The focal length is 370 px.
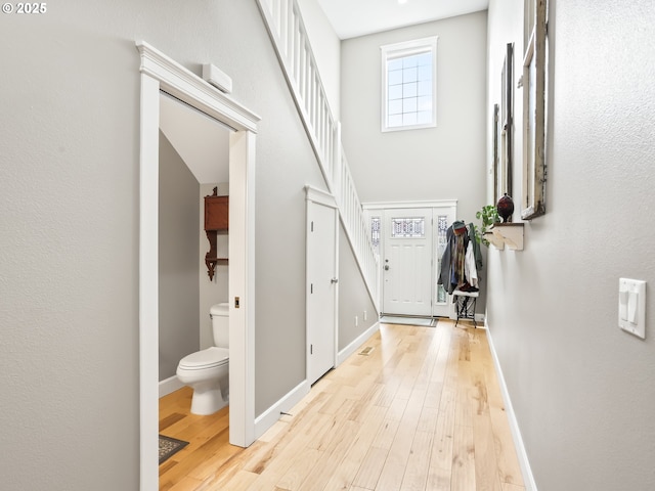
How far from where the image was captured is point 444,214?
6.58 m

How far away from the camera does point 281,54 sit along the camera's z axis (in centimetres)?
281

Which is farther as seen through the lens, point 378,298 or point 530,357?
point 378,298

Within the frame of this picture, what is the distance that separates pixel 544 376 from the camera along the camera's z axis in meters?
1.70

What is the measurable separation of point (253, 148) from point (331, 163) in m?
1.60

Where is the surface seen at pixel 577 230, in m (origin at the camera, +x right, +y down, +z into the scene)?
(0.82, -0.05, 1.23)

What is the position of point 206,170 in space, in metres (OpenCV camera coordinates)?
(-1.14, -0.70, 3.51)

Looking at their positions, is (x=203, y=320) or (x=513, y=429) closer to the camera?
(x=513, y=429)

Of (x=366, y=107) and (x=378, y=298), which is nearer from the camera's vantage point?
(x=378, y=298)

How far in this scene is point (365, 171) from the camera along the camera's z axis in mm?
7137

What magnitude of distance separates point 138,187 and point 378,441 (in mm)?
2133

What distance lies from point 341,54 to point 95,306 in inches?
290

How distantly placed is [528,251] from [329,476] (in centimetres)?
172

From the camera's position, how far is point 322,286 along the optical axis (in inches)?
144

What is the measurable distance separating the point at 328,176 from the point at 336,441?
92.8 inches

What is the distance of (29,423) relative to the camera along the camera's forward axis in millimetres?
1165

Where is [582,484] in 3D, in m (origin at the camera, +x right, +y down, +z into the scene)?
(0.77, 0.72, 1.13)

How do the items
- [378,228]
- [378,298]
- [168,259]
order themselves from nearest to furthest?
[168,259]
[378,298]
[378,228]

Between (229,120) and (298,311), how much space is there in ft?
5.31

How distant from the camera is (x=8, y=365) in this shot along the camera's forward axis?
111 cm

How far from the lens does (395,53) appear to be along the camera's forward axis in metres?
7.04

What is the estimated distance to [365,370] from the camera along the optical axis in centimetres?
390

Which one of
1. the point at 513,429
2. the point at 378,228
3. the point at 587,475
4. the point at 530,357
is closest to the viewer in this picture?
the point at 587,475
